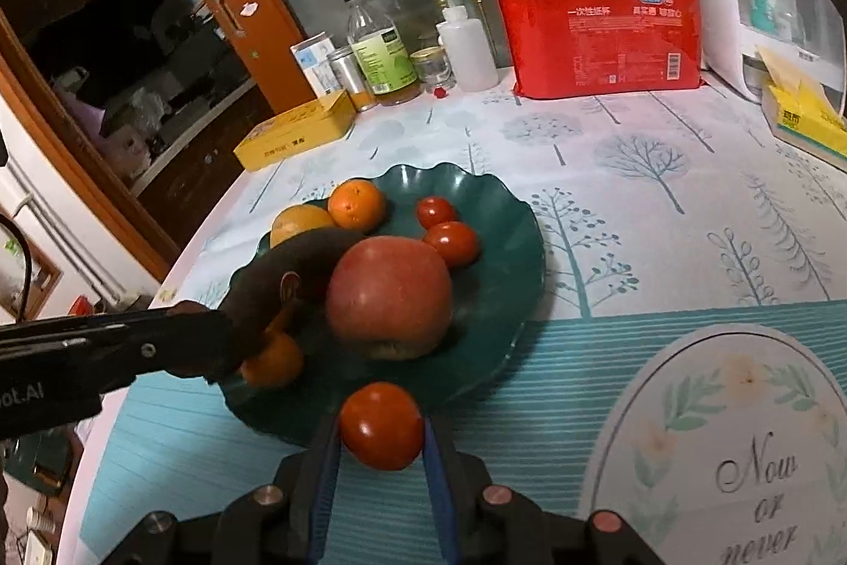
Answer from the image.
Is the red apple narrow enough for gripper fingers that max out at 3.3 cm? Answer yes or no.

no

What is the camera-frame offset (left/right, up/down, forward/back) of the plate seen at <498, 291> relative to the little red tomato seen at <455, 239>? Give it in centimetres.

2.2 cm to the right, 3.4 cm down and 1.5 cm back

